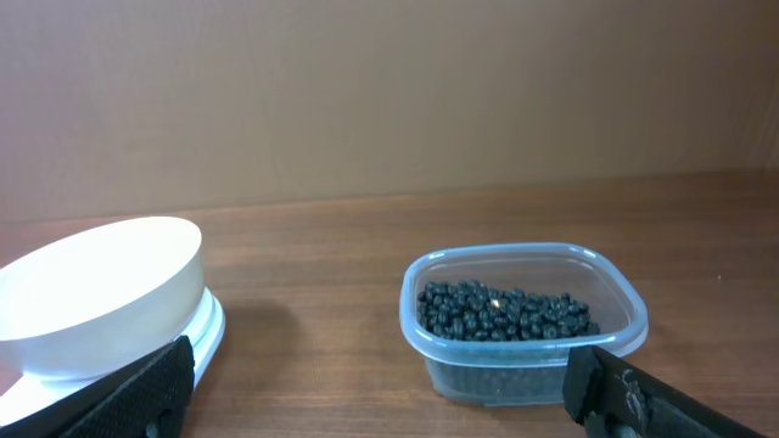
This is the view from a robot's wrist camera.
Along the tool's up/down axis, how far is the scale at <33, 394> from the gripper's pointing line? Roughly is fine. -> 0.18 meters down
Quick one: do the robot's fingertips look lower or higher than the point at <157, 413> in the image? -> higher
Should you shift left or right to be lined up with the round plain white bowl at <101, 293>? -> left
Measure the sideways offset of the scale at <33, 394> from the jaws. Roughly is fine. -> 0.28 meters to the left
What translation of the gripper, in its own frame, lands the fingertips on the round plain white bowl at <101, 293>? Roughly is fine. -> 0.27 meters to the left / 0.15 meters down / 0.23 meters forward
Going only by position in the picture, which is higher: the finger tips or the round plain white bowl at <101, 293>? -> the round plain white bowl at <101, 293>
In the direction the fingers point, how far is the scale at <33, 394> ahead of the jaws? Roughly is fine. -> about 0.15 meters
